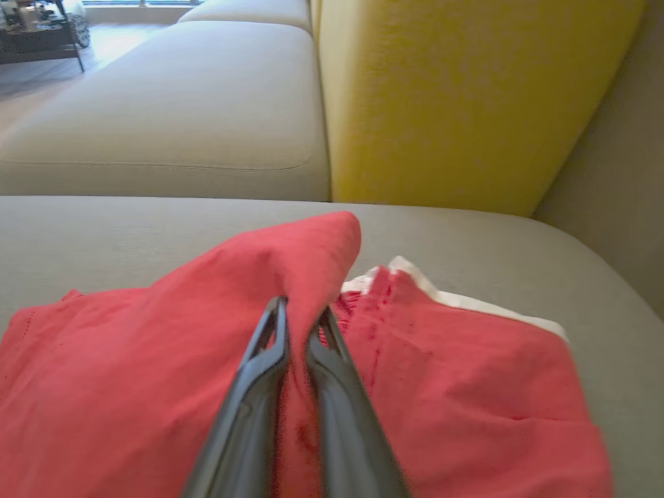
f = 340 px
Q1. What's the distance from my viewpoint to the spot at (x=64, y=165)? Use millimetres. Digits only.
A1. 489

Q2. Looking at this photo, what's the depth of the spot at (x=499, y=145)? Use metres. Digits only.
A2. 0.481

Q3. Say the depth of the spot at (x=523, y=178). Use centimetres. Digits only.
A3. 51.7

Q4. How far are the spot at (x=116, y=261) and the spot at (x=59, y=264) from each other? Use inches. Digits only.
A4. 1.8

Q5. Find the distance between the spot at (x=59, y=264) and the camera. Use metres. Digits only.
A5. 0.259

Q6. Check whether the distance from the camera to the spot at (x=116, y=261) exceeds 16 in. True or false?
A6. false

